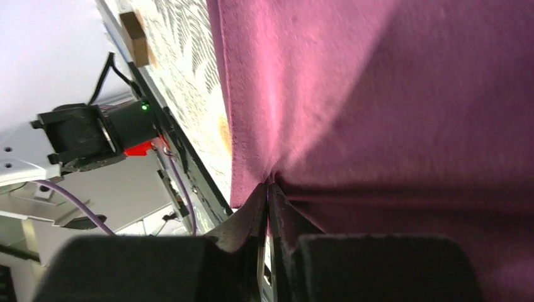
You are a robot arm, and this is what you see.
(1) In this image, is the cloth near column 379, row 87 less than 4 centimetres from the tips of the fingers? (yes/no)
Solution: No
